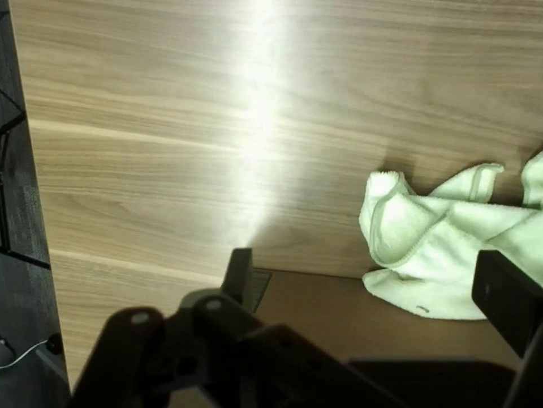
Please report the distance between the lens and the green cloth located at (432,250). Reply in plain English.
It's roughly 355 millimetres from the lens.
Tell me whether the spot at pixel (453,95) is closer to the camera than the spot at pixel (267,175).
yes
How far into the scene is the spot at pixel (148,226), counting from the camera? Reply in plain English.
The camera is 498 millimetres from the spot at pixel (148,226).
Where along the depth axis is the spot at pixel (479,258), counting from the camera? Reply in plain English.
Close to 152 millimetres.
